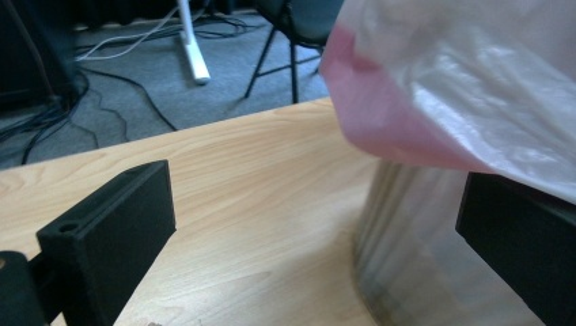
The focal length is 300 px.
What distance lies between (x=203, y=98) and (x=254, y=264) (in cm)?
122.1

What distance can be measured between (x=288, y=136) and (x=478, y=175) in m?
0.279

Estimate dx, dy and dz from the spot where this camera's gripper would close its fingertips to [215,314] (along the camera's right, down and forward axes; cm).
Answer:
(-6.4, 10.6, 10.8)

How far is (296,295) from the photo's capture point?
0.234 m

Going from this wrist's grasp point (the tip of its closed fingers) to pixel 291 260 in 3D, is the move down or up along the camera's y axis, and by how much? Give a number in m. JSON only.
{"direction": "down", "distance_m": 0.075}

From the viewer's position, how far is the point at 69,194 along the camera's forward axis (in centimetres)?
28.0

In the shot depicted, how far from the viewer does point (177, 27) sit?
1719mm

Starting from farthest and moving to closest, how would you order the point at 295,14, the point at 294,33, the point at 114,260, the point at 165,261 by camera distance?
the point at 295,14 → the point at 294,33 → the point at 165,261 → the point at 114,260

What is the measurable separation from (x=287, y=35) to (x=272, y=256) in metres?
0.833

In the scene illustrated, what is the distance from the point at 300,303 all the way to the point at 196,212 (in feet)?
0.408

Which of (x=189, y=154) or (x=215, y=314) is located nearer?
(x=215, y=314)

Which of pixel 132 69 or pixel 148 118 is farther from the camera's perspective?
pixel 132 69

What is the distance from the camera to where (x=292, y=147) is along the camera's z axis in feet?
1.119

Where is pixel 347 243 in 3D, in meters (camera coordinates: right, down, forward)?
(0.053, 0.073, 0.266)

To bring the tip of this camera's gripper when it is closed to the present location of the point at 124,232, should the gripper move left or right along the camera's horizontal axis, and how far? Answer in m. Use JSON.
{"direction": "left", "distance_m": 0.047}

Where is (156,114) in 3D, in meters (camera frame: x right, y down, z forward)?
(-0.563, -0.209, 1.263)

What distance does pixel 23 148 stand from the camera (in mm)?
1084

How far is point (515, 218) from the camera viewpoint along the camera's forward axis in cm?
6.9

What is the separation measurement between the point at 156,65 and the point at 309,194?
148.5 centimetres

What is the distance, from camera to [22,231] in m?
0.253

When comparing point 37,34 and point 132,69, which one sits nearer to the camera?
point 37,34

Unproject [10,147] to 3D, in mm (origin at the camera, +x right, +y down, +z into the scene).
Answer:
(-1026, -59, 1082)

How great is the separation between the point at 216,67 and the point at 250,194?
1.384m

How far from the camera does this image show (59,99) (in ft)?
4.006

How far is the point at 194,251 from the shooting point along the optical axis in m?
0.252

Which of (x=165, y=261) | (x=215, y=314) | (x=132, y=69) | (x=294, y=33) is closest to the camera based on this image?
(x=215, y=314)

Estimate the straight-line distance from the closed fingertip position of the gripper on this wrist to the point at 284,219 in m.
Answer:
0.171
